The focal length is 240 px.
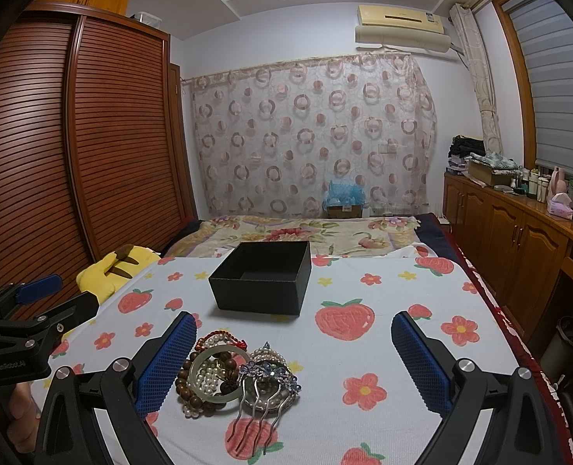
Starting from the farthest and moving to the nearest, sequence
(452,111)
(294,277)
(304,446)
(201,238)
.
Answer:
(452,111), (201,238), (294,277), (304,446)

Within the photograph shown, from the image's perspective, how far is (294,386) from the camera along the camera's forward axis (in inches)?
7.68

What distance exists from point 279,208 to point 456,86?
86.40 inches

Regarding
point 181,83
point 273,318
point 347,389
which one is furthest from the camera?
point 181,83

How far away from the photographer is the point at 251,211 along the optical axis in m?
2.413

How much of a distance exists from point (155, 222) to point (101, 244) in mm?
398

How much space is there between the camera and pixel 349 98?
6.089 feet

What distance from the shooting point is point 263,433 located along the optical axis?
159 mm

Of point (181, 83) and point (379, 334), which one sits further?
point (181, 83)

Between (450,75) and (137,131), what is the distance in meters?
2.559

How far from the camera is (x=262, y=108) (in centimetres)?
202.8

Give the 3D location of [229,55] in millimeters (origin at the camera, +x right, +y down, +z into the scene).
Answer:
(-586, -1796, 1888)

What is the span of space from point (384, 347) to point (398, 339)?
0.182 m

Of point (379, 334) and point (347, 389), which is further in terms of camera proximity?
point (379, 334)

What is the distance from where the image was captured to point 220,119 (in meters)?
2.125

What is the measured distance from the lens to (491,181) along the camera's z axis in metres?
1.144

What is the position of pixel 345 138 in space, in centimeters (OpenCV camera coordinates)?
(52.3, -85.1, 200.6)

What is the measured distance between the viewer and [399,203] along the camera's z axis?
204.1 centimetres

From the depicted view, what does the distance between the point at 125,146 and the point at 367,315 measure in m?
1.232

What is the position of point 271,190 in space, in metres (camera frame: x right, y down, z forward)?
(-0.149, -0.405, 2.299)

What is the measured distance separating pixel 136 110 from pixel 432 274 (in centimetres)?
141.8

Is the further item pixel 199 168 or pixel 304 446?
pixel 199 168

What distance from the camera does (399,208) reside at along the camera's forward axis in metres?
2.054
